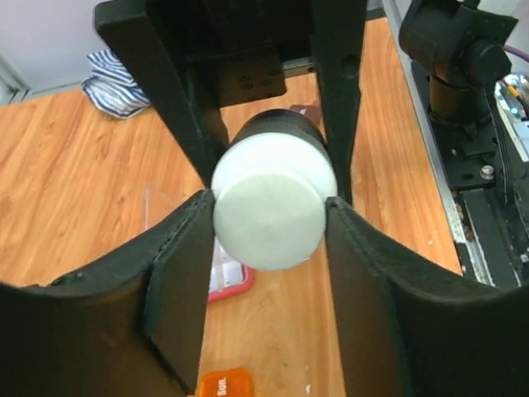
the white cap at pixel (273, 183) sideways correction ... right: 0.2cm
